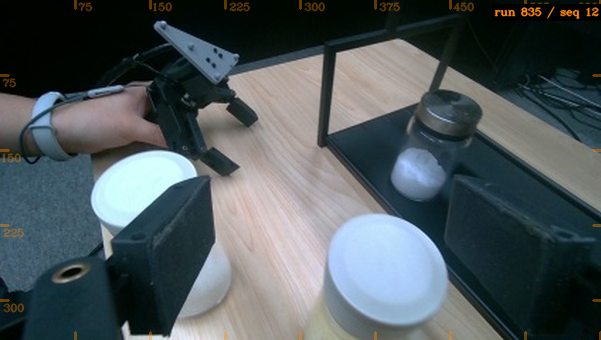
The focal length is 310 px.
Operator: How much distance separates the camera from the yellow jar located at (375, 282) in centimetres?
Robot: Roughly 13.1 centimetres.
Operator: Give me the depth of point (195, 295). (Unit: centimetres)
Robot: I'd say 22.4 centimetres.
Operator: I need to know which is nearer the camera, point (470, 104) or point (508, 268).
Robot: That's point (508, 268).
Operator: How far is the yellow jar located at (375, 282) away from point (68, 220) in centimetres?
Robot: Around 118.7 centimetres, point to point.
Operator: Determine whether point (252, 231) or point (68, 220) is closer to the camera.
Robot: I'd say point (252, 231).
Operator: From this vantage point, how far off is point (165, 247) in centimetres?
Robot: 6.7 centimetres from the camera.
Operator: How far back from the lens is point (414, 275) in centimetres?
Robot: Approximately 13.2 centimetres.
